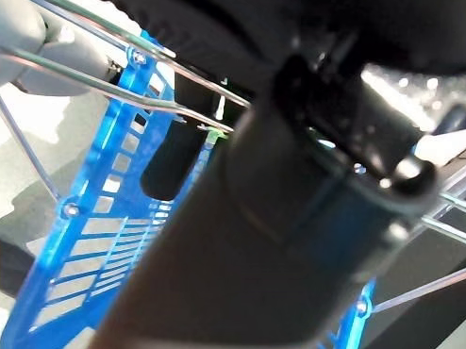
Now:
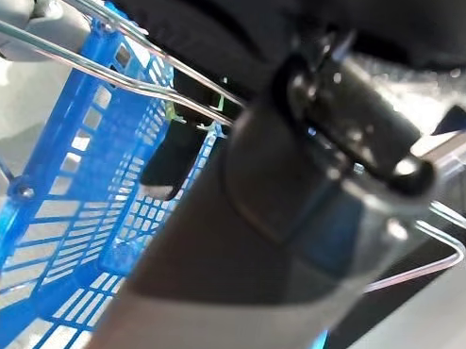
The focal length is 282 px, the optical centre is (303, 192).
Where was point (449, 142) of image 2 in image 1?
out of view
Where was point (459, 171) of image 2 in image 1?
out of view
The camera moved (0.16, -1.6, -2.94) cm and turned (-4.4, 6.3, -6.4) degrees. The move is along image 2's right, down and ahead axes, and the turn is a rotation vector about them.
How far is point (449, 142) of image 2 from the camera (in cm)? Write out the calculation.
Same point in image 1: out of view, so can't triangulate
Depth by eye ~ 79.6 cm
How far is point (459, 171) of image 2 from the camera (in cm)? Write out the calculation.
Same point in image 1: out of view, so can't triangulate
Depth by eye ~ 69.7 cm
